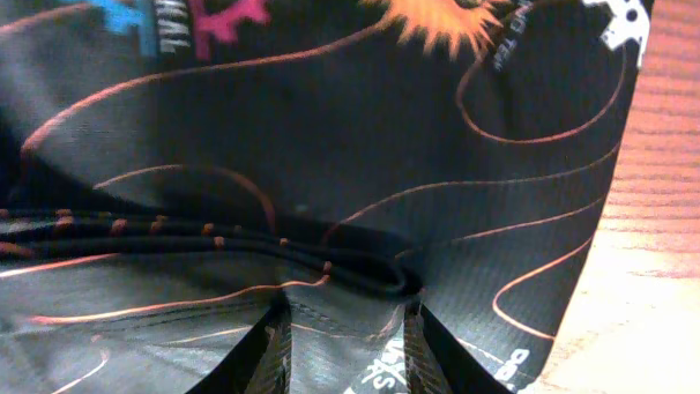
In this image, the depth of pixel [573, 355] is roughly 161 millimetres.
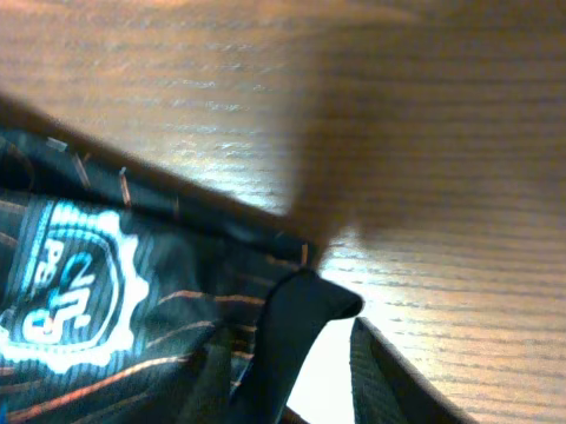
In this image, the depth of pixel [237, 240] is roughly 122 millimetres.
